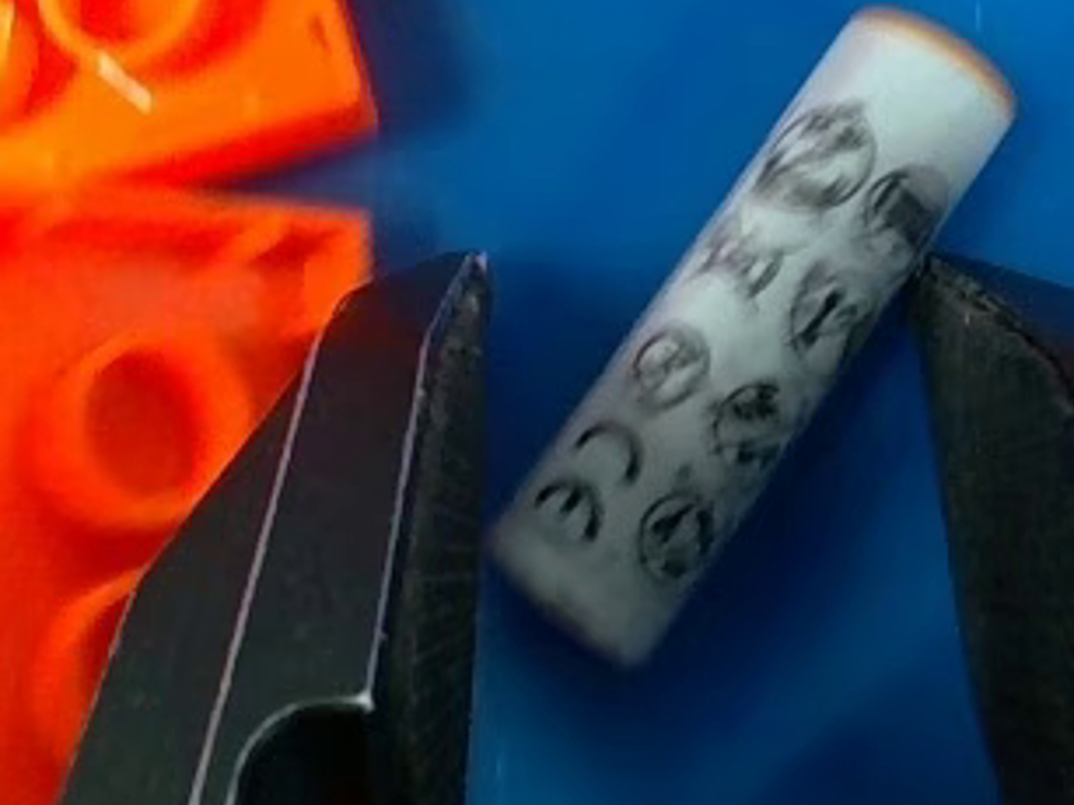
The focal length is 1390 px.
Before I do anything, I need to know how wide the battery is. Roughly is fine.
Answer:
14 millimetres
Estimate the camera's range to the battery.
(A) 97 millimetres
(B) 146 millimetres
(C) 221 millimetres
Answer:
(A) 97 millimetres
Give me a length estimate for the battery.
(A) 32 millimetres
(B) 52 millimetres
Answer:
(B) 52 millimetres
